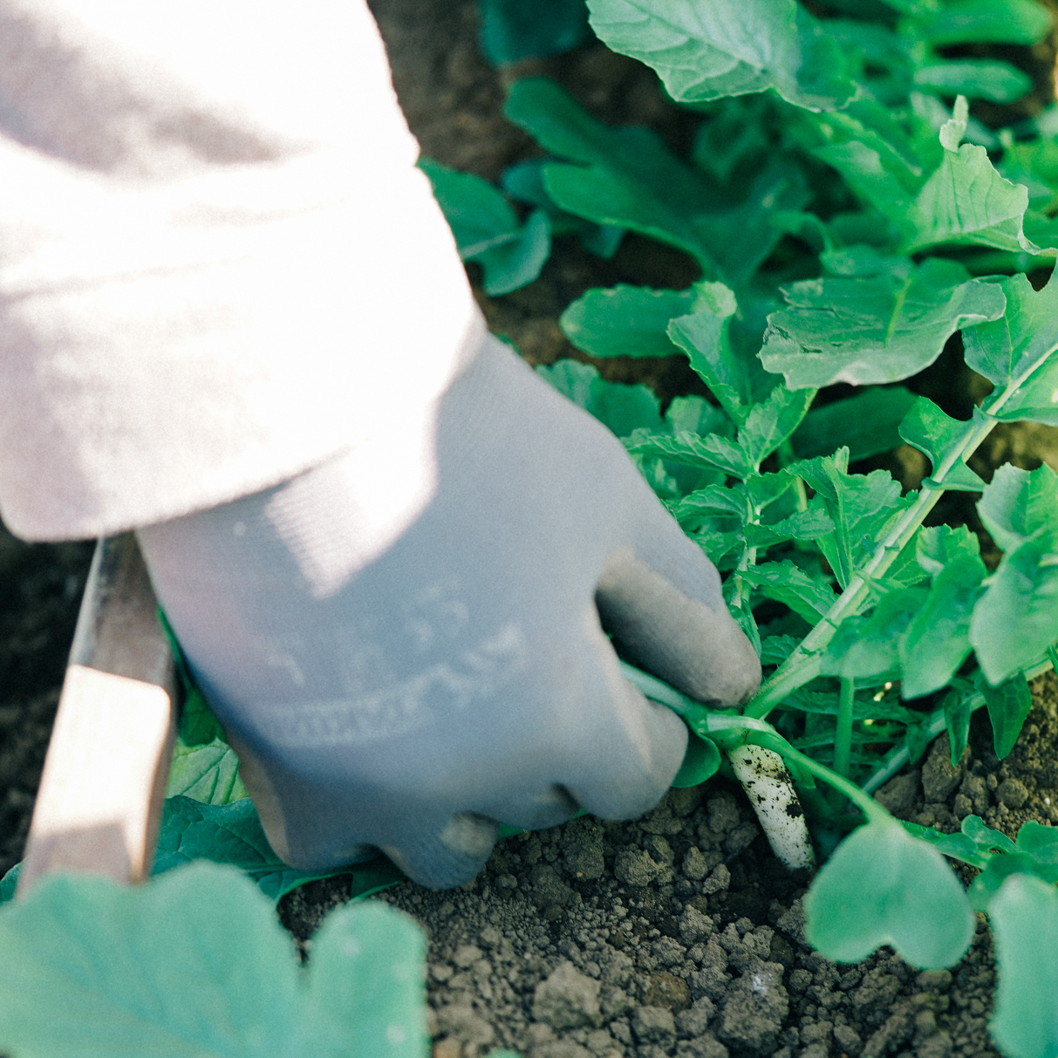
What width must the gripper clear to close on the gray gardening glove at column 447, row 631?
Answer: Looks like 9.6 cm.
Let me know the depth of the plant stem at column 888, row 544.
Answer: It's 33.5 cm away.
What's nearer the camera in this picture, the gray gardening glove at column 447, row 631 or the white radish root at column 774, row 804?
Answer: The gray gardening glove is closer.
